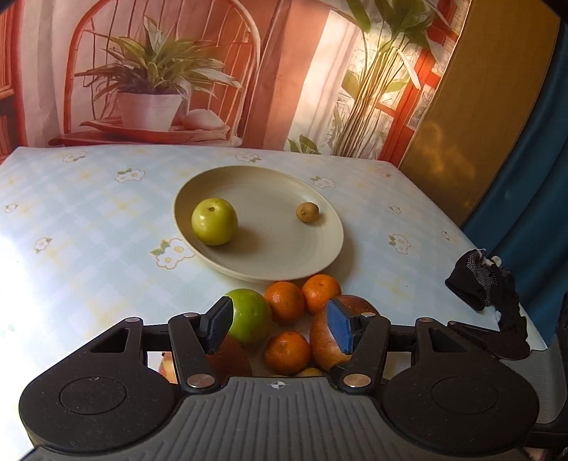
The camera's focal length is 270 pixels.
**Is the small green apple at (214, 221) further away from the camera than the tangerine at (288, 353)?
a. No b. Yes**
b. Yes

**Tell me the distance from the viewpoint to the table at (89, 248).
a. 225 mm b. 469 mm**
a. 225 mm

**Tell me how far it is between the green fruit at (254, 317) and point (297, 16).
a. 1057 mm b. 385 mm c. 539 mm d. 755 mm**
c. 539 mm

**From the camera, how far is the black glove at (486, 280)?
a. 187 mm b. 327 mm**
b. 327 mm

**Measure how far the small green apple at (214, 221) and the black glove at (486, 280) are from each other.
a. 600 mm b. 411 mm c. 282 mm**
b. 411 mm

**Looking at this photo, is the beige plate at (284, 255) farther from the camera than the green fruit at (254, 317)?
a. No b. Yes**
b. Yes

